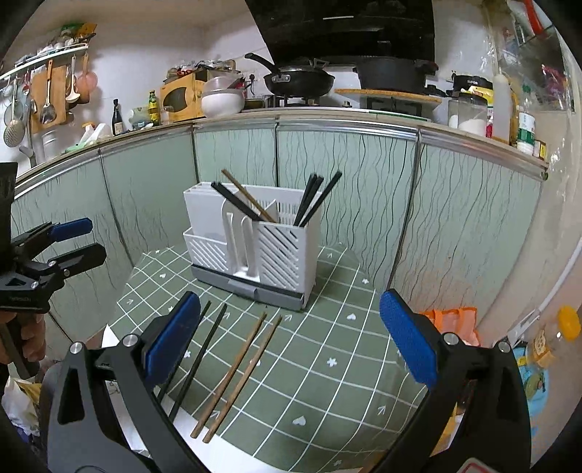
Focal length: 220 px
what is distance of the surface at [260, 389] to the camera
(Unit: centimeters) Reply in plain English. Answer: In camera coordinates, the surface at [260, 389] has a depth of 24.5 cm.
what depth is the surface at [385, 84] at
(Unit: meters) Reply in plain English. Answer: The camera is separated from the surface at [385, 84] by 0.624 m.
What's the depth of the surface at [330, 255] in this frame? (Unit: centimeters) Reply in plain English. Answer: Measured from the camera, the surface at [330, 255] is 51.0 cm away.
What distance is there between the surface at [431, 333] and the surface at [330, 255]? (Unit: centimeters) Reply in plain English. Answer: The vector from the surface at [431, 333] to the surface at [330, 255] has a length of 44.4 cm.
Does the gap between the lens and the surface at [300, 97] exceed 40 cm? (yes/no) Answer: Yes
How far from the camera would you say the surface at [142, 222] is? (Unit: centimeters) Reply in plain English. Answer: Along the camera's viewing axis, the surface at [142, 222] is 78.5 cm out.
